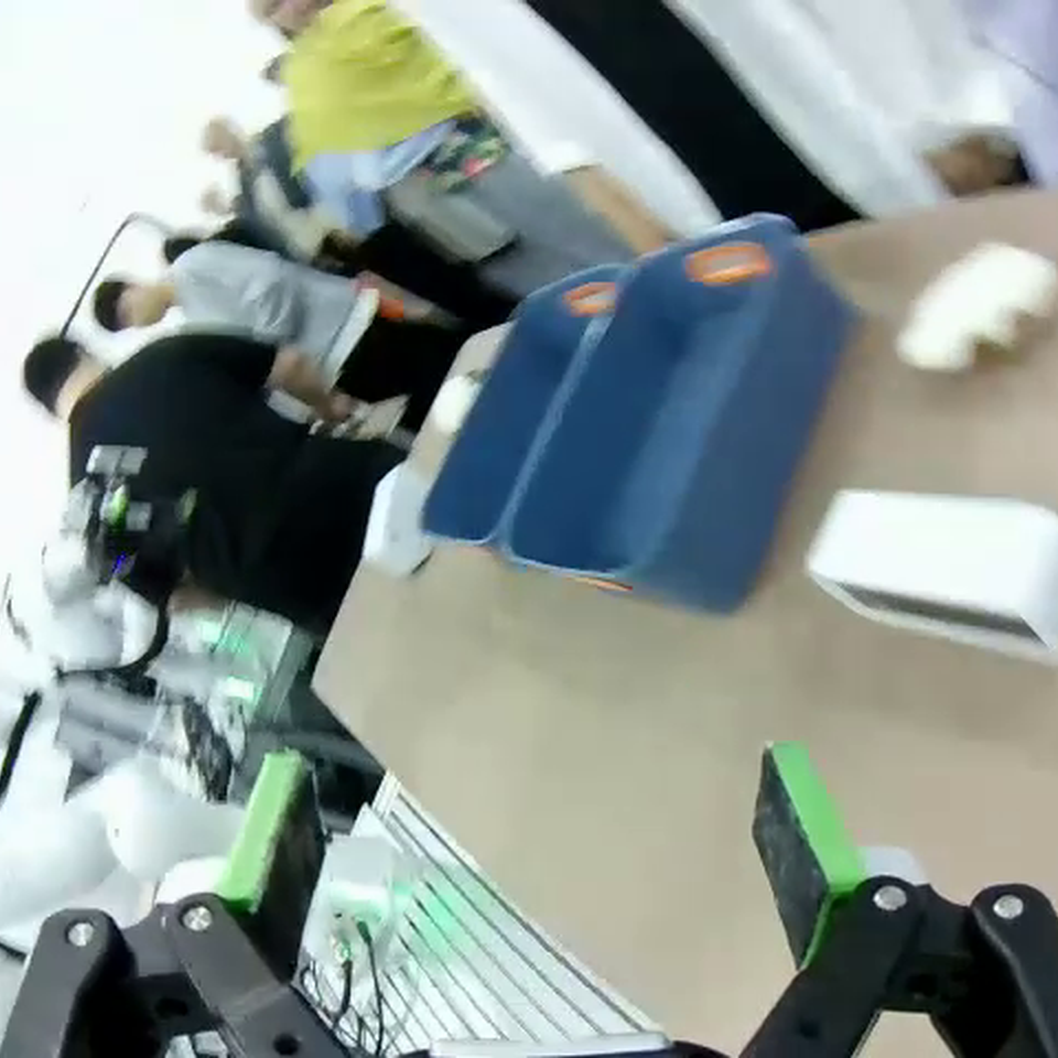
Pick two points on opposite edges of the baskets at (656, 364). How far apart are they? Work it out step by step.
Physical size ≈ 29.2 cm
Edges: (579, 574), (705, 233)
Apparent size = √((705 - 579)² + (574 - 233)²) = 364 px
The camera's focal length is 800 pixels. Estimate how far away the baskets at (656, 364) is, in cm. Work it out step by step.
Distance = focal length · physical size / apparent size = 800 · 29.2 / 364 = 64.2 cm
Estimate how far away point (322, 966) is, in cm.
97.9
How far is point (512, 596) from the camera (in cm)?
78.1
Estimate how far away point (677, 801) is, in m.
0.499
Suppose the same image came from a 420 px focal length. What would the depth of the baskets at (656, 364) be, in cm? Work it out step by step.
Distance = focal length · physical size / apparent size = 420 · 29.2 / 364 = 33.7 cm
